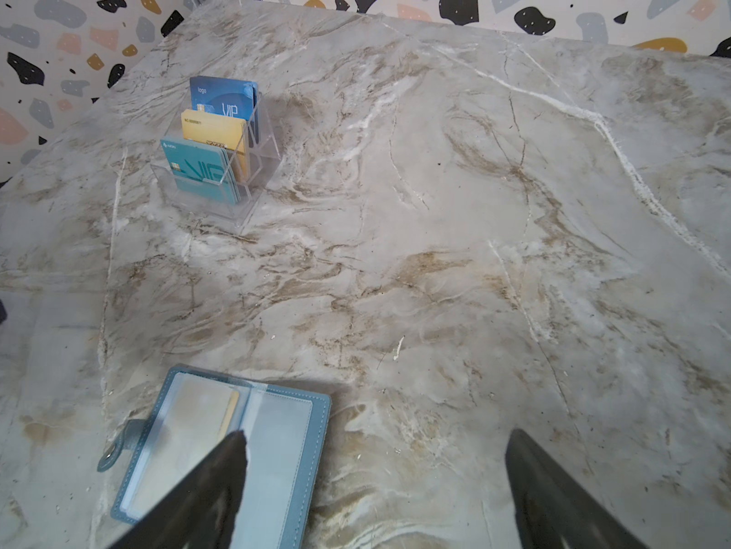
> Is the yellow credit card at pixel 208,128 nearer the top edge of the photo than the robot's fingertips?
yes
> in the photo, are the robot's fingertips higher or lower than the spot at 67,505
higher
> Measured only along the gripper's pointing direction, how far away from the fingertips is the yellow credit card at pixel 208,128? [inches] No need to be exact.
11 in
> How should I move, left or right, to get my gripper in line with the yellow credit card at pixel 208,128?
left
